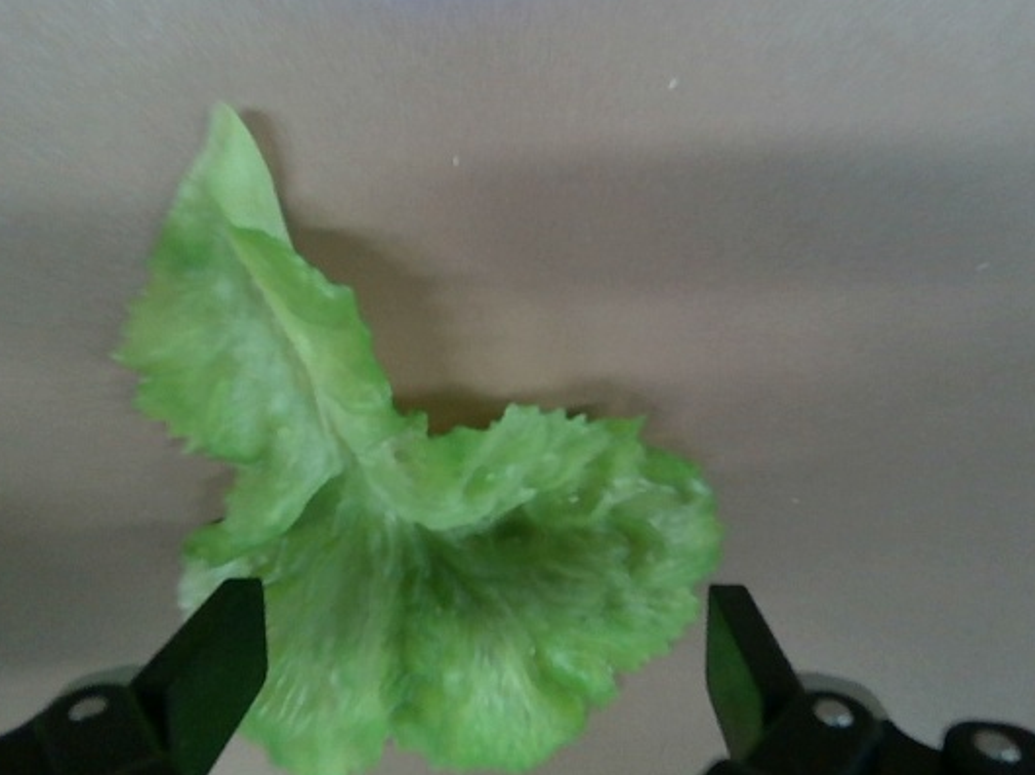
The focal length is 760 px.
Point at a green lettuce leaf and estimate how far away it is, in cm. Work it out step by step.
Location: (469, 580)
Edge pixels: (123, 336), (603, 703)
Size in pixels = √((603 − 123)² + (703 − 336)²) = 604 px
Physical size ≈ 14.8 cm
Depth = focal length × physical size / size in pixels = 760 × 14.8 / 604 = 18.6 cm
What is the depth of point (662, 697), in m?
0.203
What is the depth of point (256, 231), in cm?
14.9
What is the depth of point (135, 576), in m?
0.182
